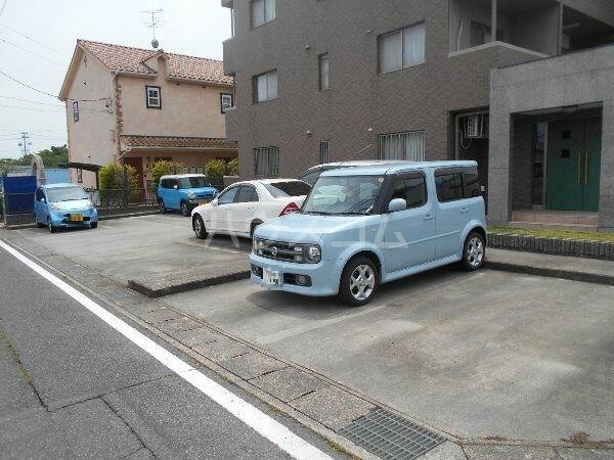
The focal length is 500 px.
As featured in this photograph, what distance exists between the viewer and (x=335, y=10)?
16.3 m

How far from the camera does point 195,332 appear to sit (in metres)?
5.76

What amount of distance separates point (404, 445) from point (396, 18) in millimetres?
13280

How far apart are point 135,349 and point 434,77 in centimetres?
1092

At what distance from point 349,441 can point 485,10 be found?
44.4 feet

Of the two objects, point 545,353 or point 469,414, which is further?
point 545,353

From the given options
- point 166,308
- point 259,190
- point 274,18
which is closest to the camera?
point 166,308

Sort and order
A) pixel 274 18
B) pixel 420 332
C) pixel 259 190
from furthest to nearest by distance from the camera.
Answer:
1. pixel 274 18
2. pixel 259 190
3. pixel 420 332

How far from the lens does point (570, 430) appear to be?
3449mm

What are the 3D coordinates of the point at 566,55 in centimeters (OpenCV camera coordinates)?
(548, -369, 1065)

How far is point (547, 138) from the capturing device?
44.0 ft

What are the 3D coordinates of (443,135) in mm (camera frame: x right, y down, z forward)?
(3588, -2486, 13234)

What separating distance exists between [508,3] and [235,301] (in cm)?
1156

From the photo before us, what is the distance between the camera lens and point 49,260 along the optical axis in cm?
1115

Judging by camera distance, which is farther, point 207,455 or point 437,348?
point 437,348

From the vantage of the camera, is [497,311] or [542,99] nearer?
[497,311]

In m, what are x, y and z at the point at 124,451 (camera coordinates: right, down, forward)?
(-1.21, 1.47, 3.35)

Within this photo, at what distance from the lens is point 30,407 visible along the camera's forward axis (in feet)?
13.1

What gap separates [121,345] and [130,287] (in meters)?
2.78

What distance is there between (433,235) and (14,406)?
563cm

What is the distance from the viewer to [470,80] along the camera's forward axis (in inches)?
493

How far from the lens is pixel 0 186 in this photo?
825 inches

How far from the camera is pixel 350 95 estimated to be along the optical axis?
1599 cm
